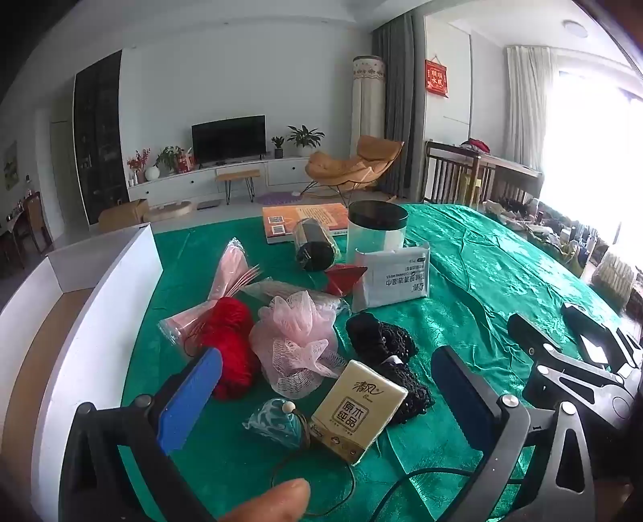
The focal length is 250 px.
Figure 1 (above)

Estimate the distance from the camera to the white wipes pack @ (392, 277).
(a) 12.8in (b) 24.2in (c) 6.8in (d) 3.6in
(a) 12.8in
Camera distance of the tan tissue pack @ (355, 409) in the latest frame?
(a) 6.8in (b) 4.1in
(a) 6.8in
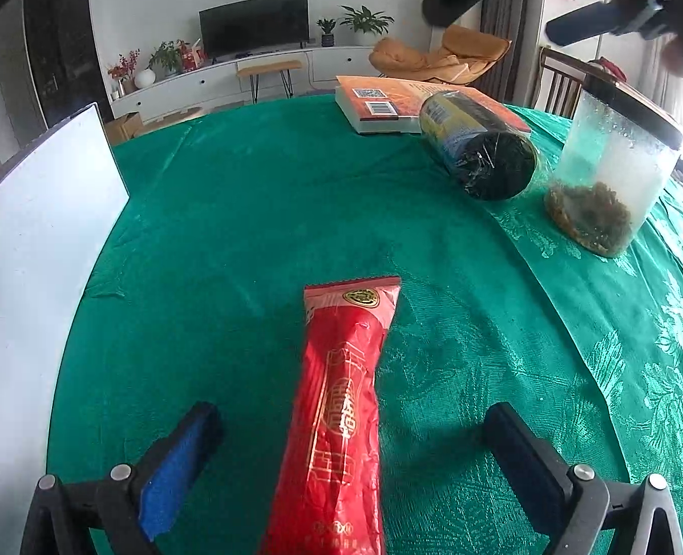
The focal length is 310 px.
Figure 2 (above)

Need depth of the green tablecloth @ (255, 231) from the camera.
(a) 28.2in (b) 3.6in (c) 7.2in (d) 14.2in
(c) 7.2in
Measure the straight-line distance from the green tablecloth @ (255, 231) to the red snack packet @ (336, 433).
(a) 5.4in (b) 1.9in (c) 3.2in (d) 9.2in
(a) 5.4in
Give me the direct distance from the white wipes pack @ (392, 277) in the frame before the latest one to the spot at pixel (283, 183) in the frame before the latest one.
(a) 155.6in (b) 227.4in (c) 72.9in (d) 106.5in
(d) 106.5in
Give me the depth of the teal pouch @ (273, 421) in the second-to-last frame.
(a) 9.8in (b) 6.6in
(b) 6.6in
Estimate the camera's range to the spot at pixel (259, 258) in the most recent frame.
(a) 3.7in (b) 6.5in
(b) 6.5in
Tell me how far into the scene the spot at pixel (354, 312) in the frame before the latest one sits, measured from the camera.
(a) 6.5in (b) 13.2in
(b) 13.2in
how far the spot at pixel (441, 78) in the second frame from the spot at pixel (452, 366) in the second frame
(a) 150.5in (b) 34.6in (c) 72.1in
(c) 72.1in
